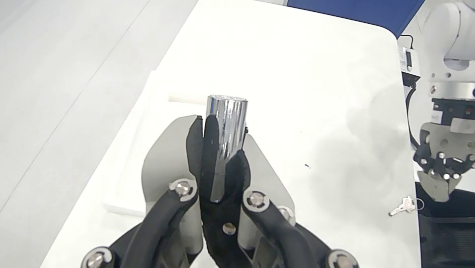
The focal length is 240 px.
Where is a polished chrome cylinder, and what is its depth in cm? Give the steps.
Pixel: (228, 110)
Edges: (218, 200), (227, 96)
Size in pixels = sqrt((227 - 218)**2 + (200 - 96)**2) = 104 px
True size ~ 5.1 cm
Depth = focal length * true size / size in pixels = 240 * 5.1 / 104 = 11.8 cm
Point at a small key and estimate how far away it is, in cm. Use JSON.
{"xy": [407, 205], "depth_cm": 42.6}
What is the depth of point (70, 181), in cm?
108.0
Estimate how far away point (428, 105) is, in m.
1.328
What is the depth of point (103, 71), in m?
1.412
